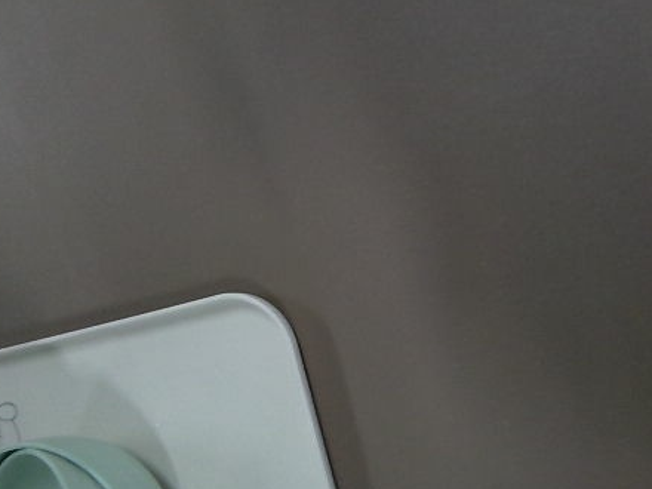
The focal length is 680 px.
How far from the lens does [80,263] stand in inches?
16.54

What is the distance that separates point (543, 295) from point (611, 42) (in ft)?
0.37

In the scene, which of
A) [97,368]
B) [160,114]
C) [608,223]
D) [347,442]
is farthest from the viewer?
[97,368]

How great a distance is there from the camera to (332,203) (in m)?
0.35

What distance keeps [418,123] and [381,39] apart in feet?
0.14

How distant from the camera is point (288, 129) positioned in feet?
1.16

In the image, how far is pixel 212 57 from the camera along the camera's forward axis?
1.199 feet

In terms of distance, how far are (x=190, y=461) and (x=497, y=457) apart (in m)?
0.18

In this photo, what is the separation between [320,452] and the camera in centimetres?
36.1

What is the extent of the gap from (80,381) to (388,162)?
0.24 m

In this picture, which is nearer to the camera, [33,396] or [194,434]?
[194,434]

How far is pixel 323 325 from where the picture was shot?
357 millimetres

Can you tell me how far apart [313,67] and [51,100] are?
16.8 centimetres

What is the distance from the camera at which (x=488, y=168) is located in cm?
31.2

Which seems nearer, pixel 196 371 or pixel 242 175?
pixel 242 175

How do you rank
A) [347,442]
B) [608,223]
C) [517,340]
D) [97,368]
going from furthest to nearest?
[97,368], [347,442], [517,340], [608,223]

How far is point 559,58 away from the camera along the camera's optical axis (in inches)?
11.57

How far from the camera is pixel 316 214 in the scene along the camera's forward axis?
0.35m

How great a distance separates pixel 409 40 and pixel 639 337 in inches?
6.73

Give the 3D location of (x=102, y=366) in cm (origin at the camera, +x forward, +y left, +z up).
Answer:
(42.1, 13.3, -7.4)

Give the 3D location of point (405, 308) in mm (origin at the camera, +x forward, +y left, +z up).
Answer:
(337, -39, -32)

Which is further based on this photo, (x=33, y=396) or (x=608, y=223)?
(x=33, y=396)

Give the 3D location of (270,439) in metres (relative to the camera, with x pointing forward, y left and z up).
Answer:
(0.378, 0.030, -0.107)
